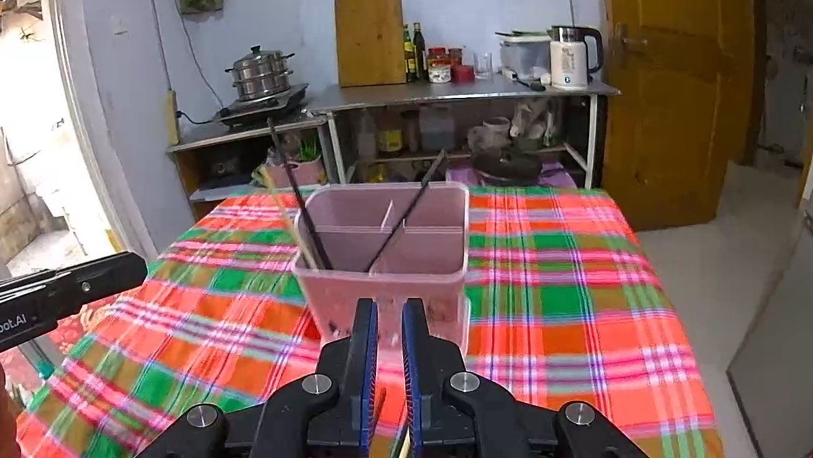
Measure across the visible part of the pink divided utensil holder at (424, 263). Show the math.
True size ~ 17.0 cm
Edges: (380, 183), (381, 359)
Size in the image = sqrt((381 - 380)**2 + (359 - 183)**2) = 176 px
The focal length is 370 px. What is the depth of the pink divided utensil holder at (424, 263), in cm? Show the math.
Depth = focal length * true size / size in the image = 370 * 17.0 / 176 = 35.7 cm
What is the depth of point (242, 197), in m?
0.751
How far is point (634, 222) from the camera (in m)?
1.519
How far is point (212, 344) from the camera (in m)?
0.377
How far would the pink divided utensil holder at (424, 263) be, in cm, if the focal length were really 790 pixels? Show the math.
Depth = focal length * true size / size in the image = 790 * 17.0 / 176 = 76.3 cm
